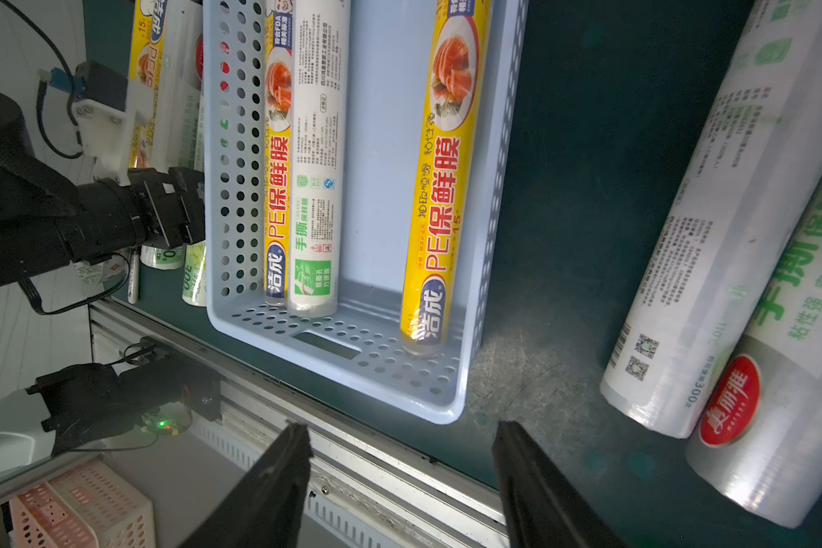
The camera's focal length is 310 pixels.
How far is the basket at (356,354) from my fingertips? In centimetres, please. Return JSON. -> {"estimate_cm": 16.5}
